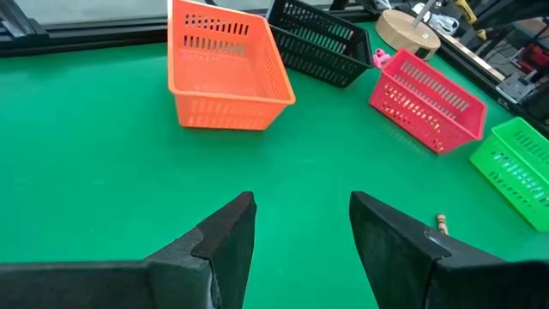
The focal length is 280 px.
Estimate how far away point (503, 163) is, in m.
0.380
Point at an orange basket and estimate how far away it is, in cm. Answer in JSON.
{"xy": [207, 85], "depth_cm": 32.3}
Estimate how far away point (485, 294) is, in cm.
4.5
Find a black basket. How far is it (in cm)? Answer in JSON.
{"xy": [330, 39], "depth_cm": 45.2}
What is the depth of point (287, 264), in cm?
23.7
